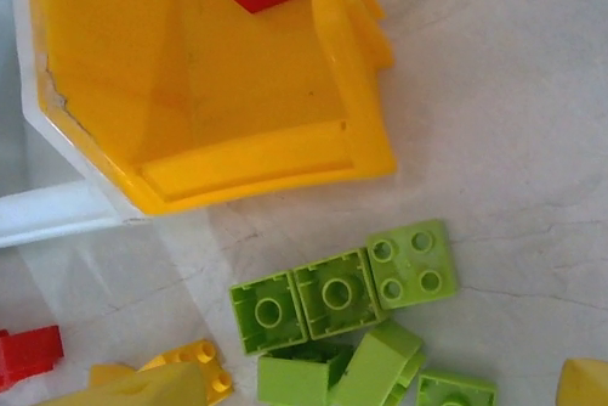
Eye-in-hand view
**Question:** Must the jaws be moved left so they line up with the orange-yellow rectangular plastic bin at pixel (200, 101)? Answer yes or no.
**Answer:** Yes.

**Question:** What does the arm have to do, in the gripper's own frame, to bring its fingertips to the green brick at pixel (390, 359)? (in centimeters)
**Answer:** Right: 1 centimetre, down: 6 centimetres, forward: 7 centimetres.

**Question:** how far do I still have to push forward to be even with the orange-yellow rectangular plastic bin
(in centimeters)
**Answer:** 17 centimetres.

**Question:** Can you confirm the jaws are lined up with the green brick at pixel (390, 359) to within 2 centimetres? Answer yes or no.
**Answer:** No.

